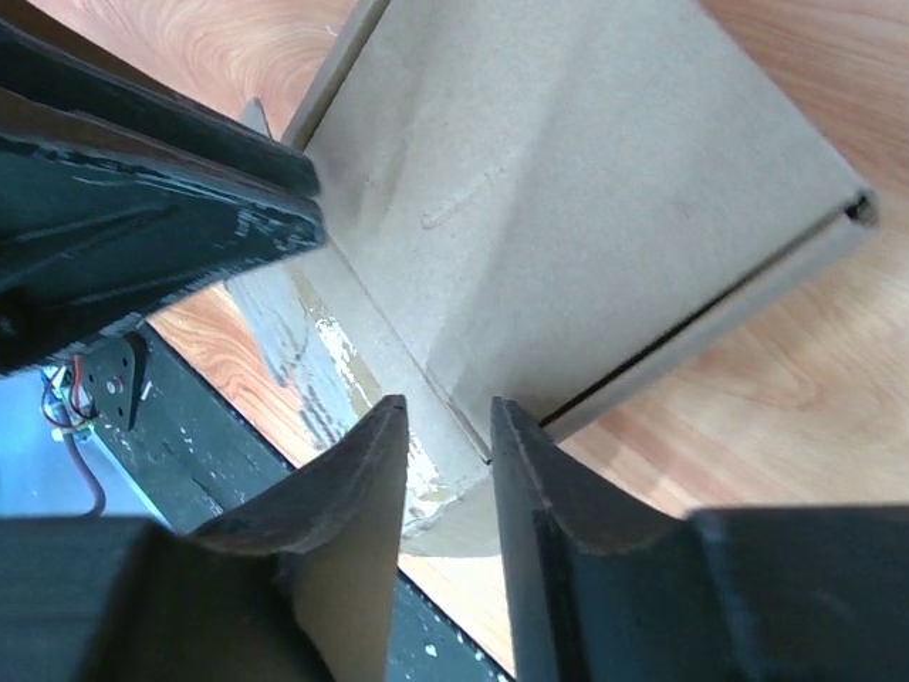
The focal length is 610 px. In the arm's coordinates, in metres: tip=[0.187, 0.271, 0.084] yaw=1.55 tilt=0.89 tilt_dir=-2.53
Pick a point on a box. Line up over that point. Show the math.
Box: at (588, 191)
Going straight down, the gripper lands at: (451, 403)
Gap right in the image ≈ 0.036 m
Gap up in the image ≈ 0.051 m
Image right, in the arm's axes = (cos(yaw), sin(yaw)) = (cos(1.55), sin(1.55)) = (0.021, 1.000)
Image up, in the arm's axes = (-sin(yaw), cos(yaw)) = (-1.000, 0.021)
Move = gap right × image right + gap up × image up = 0.036 × (0.021, 1.000) + 0.051 × (-1.000, 0.021) = (-0.050, 0.037) m
New position = tip + move = (0.187, 0.271) + (-0.050, 0.037) = (0.137, 0.308) m
Length of the move = √((-0.050)² + 0.037²) = 0.062 m
Already lined up (within 0.02 m)? 0.062 ≥ 0.02, so no
